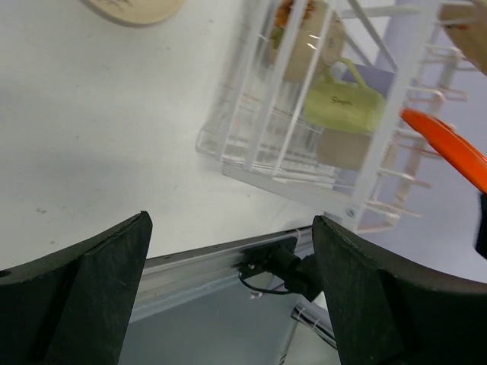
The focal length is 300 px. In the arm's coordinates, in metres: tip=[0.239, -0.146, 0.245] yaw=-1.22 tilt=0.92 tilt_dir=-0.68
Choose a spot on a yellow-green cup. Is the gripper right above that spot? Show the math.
Yellow-green cup: pixel (342, 106)
Where the gripper would land: (59, 131)
Gap right in the picture ~ 0.363 m
Gap up in the picture ~ -0.012 m (measured parallel to the ground, though from here the point appears above the landing spot)
Picture right, in the arm's axes = (cos(yaw), sin(yaw)) = (cos(-1.22), sin(-1.22)) = (0.344, -0.939)
Picture up, in the arm's axes = (-sin(yaw), cos(yaw)) = (0.939, 0.344)
Move = gap right * picture right + gap up * picture up = 0.363 * (0.344, -0.939) + (-0.012) * (0.939, 0.344) = (0.114, -0.345) m
Goal = tip + move = (0.239, -0.146) + (0.114, -0.345) = (0.353, -0.491) m
Distance to move = sqrt(0.114**2 + (-0.345)**2) = 0.363 m
Lined up (within 0.02 m)? 0.363 >= 0.02, so no
